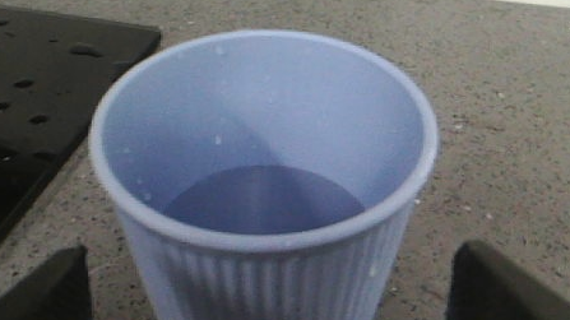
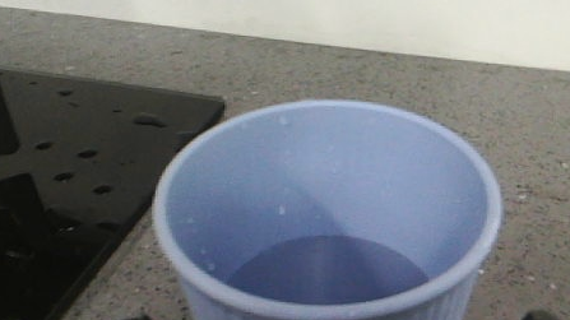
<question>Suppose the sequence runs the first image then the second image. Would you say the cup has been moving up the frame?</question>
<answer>no</answer>
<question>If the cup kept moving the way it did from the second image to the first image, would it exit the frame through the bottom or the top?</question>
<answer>the top</answer>
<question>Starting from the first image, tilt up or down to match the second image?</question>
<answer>up</answer>
